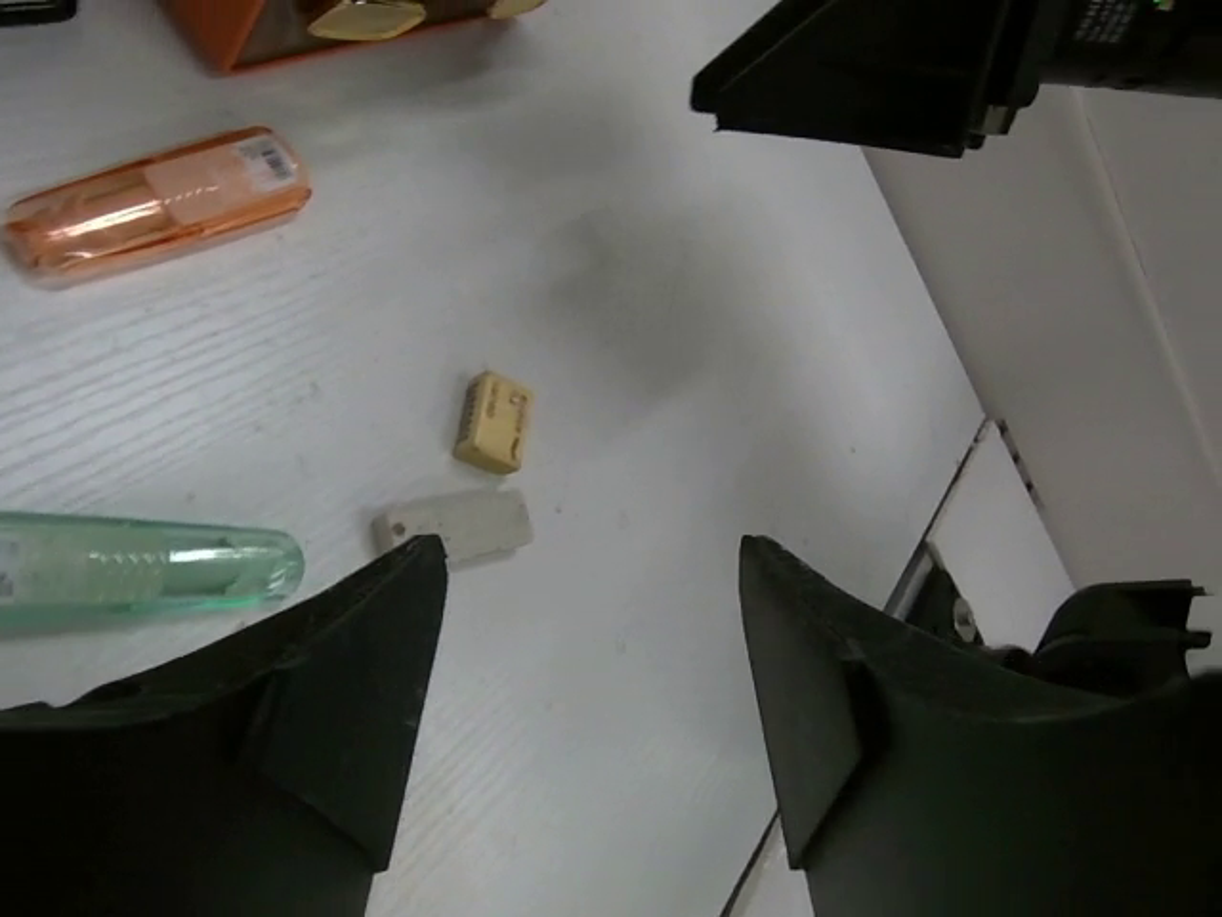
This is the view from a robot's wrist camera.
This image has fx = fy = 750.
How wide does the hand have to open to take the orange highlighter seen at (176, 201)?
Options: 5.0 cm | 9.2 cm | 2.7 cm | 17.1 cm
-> 2.7 cm
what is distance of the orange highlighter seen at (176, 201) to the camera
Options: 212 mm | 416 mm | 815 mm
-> 212 mm
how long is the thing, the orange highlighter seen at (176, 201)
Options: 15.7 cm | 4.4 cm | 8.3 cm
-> 8.3 cm
